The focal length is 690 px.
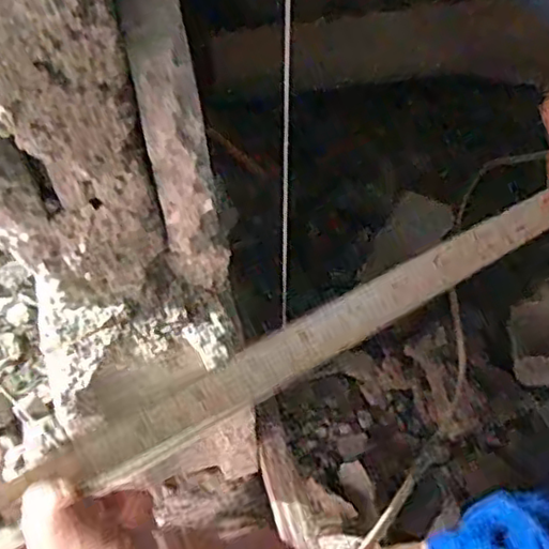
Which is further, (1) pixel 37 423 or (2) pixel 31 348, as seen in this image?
(2) pixel 31 348

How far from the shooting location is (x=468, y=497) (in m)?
0.545

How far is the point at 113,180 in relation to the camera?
0.267 metres

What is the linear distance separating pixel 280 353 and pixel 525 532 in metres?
0.117

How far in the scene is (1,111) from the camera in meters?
0.218

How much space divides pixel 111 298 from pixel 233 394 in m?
0.086

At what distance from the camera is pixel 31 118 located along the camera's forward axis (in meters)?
0.223

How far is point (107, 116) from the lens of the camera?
0.755 feet

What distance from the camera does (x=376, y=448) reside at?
0.585 metres

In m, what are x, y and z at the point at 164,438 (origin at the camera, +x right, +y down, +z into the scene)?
(-0.042, 0.063, 0.272)

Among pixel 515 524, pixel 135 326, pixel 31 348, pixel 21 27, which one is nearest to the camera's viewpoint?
pixel 21 27

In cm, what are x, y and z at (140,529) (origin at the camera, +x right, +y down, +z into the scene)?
(-5.1, 9.8, 27.2)

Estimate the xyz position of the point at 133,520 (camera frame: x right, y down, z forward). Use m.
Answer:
(-0.055, 0.096, 0.275)

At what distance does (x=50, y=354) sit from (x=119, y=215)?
8.6 centimetres

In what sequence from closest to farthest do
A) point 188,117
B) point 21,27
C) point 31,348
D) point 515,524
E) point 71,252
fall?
point 21,27 < point 515,524 < point 188,117 < point 71,252 < point 31,348

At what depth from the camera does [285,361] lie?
0.291 meters

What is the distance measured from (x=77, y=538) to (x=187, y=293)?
14.1 cm

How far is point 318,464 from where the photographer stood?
1.820 feet

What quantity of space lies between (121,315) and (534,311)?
36.9cm

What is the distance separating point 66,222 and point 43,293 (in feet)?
0.200

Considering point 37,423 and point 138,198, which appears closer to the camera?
point 138,198

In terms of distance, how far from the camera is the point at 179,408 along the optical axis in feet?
0.903

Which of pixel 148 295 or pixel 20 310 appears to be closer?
pixel 148 295
